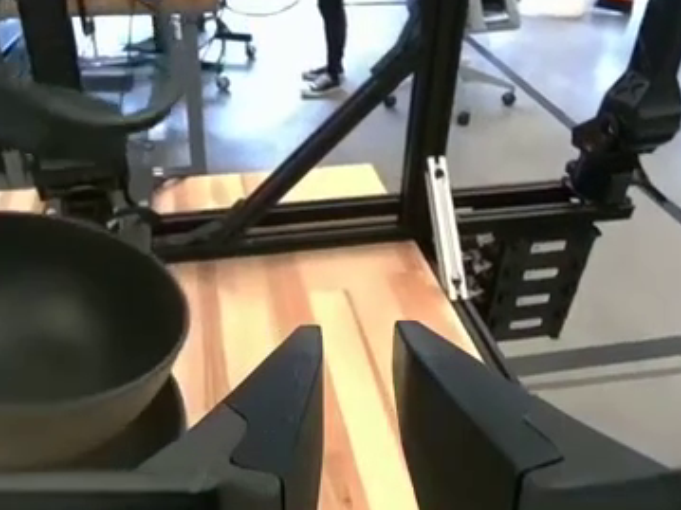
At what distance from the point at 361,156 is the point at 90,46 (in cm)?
148.6

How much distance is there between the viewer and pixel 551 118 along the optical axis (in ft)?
10.262

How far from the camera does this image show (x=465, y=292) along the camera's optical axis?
25.56 inches

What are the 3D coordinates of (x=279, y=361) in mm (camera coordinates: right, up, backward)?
(-9, -15, -88)

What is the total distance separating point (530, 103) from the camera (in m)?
3.285

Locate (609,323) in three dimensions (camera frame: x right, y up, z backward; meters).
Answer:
(0.814, -0.207, -1.927)

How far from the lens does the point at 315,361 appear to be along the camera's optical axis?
0.088 m

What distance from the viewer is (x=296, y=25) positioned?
407.4 cm

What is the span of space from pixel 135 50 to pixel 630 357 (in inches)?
104.09

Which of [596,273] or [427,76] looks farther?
[596,273]

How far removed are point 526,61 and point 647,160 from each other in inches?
49.09

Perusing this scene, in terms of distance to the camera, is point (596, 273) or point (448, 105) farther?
point (596, 273)

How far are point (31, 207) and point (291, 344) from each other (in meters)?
0.750

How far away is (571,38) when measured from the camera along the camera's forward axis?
13.872 feet

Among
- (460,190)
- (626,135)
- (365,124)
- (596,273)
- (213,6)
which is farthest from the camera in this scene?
(365,124)

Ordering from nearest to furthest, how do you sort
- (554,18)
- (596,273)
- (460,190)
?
(460,190)
(596,273)
(554,18)

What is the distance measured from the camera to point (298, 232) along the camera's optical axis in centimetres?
69.8

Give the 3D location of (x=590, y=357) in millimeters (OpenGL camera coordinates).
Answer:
(706, -290, -1797)

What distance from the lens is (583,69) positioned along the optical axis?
372.9cm

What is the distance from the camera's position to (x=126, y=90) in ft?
9.152

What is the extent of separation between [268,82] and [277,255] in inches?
108.03

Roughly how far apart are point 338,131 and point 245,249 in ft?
0.548

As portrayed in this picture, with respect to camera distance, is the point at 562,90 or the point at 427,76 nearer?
the point at 427,76
